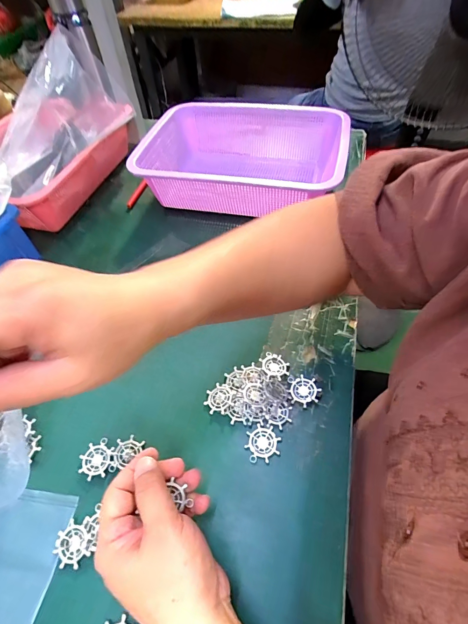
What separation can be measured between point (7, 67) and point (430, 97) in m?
1.623

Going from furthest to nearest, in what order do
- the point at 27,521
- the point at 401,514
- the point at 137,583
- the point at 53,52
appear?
the point at 53,52, the point at 27,521, the point at 401,514, the point at 137,583

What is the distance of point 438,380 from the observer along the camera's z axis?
0.217 m

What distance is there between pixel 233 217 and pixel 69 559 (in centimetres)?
43.7

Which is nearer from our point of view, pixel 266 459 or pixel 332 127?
pixel 266 459

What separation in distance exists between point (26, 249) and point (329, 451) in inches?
17.67

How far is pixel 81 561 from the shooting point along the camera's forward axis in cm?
25.5

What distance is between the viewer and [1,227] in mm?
397

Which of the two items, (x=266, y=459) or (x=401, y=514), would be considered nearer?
(x=401, y=514)

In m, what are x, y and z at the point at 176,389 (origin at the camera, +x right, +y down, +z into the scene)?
(-0.059, 0.080, 0.328)

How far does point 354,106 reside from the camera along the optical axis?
921 mm

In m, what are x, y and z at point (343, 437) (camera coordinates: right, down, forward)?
(0.102, 0.117, 0.298)

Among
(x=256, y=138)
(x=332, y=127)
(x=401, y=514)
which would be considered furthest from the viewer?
(x=256, y=138)

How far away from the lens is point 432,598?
0.165 meters

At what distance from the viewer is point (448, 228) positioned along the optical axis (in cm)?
21.3

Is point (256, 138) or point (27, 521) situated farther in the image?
point (256, 138)

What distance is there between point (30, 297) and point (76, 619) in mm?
256

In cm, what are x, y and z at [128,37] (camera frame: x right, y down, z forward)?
(-42.6, -110.5, 128.8)

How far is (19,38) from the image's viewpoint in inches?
58.16

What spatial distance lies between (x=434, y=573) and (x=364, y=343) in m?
1.044

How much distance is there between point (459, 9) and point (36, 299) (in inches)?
26.15

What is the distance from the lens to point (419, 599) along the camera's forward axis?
17.0 cm

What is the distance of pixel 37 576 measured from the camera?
254 mm
